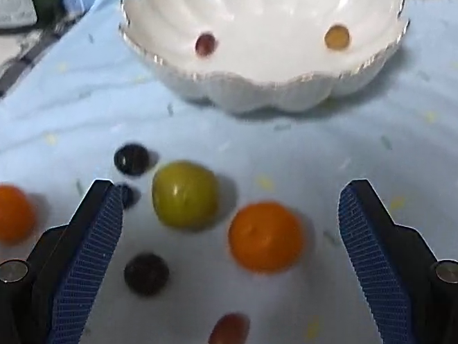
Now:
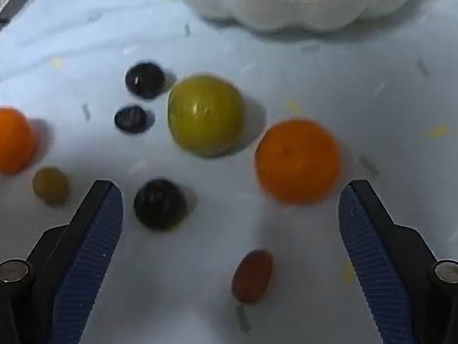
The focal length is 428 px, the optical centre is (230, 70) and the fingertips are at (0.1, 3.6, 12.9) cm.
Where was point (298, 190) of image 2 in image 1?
[266, 262]
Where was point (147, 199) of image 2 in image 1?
[135, 269]
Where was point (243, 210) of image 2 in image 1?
[219, 278]
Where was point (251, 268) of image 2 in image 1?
[226, 328]
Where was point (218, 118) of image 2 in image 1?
[196, 201]
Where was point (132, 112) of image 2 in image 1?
[120, 191]
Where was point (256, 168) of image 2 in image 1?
[229, 244]
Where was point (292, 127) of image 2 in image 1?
[260, 209]
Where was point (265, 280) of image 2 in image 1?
[240, 338]
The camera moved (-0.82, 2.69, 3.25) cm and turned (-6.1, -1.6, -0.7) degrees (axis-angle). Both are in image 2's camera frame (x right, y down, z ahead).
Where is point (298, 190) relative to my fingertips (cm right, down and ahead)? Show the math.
Same point in image 1: (266, 262)
Lens distortion: large, but it has little effect on this depth
With the camera's turn undone = (266, 262) rotated by (6.1, 1.6, 0.7) degrees = (274, 210)
Disparity in x = 274 - 298 = -24 px
Pixels from centre = 274 - 230 = 44 px
Depth = (focal length * move right - pixels from centre * move ahead) / disparity = (428 * (-0.82) - 44 * 3.25) / (-24) = (-350.96 - 143) / (-24) = -493.96 / (-24) = 20.6 cm
Right of the camera: about 3.4 cm
Down from the camera: about 6.0 cm
From the fingertips = (right, down, depth) - fingertips = (3.4, 6.0, 20.6) - (0.1, 3.6, 12.9) = (3.3, 2.4, 7.7) cm
Is that point where the fingertips would close? no
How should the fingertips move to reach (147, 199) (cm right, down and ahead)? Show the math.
Same point in image 1: (135, 269)
Lens distortion: too large to triangulate
Depth: about 21.2 cm
Right of the camera: about -4.3 cm
Down from the camera: about 6.7 cm
From the fingertips = (right, down, depth) - fingertips = (-4.3, 6.7, 21.2) - (0.1, 3.6, 12.9) = (-4.4, 3.1, 8.3) cm
Is that point where the fingertips would close? no
